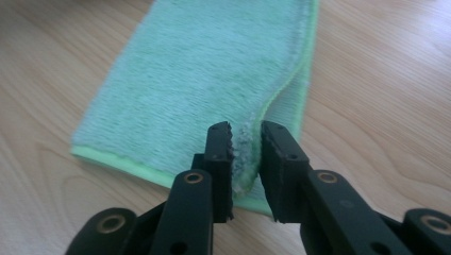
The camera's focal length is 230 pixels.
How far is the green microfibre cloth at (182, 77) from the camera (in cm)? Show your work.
Real size ≈ 13.3 cm
Opposite edges: (117, 59), (302, 110)
Size in the image = sqrt((302 - 117)^2 + (110 - 59)^2) = 192 px
Depth = focal length * real size / size in the image = 230 * 13.3 / 192 = 15.9 cm
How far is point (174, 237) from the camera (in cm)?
4.9
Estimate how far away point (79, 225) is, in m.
0.121
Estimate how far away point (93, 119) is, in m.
0.143
